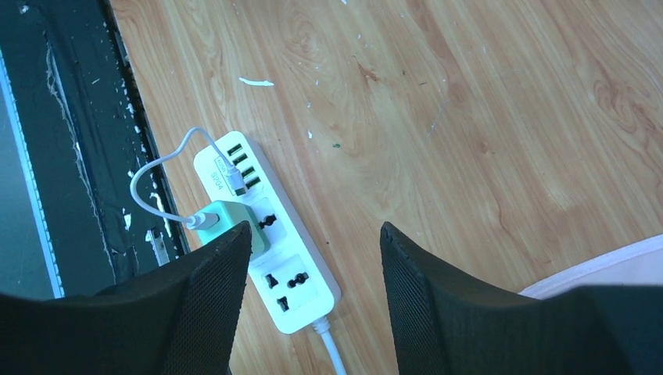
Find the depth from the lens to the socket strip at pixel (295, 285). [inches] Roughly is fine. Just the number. 10
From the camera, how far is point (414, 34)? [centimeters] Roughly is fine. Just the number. 28
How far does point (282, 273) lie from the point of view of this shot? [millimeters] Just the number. 248
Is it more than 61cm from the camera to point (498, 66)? No.
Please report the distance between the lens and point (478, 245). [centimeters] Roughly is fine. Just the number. 26
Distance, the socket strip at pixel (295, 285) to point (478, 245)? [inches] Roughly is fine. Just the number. 6
